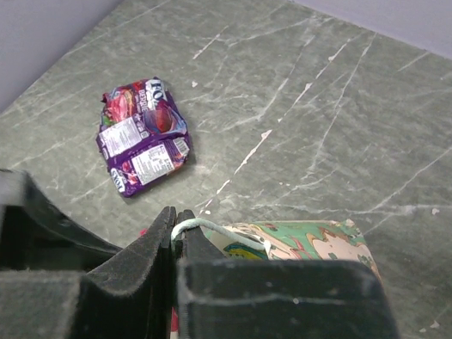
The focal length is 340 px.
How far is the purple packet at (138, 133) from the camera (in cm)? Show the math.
Actual span: about 14.8 cm
Edges: (102, 153), (178, 112)
Span in the image = sqrt((178 - 102)^2 + (153 - 112)^2) = 86 px
Depth = focal length * actual span / span in the image = 340 * 14.8 / 86 = 58.5 cm
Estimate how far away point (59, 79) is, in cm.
73.7
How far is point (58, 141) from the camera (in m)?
0.662
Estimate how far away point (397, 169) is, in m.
0.492
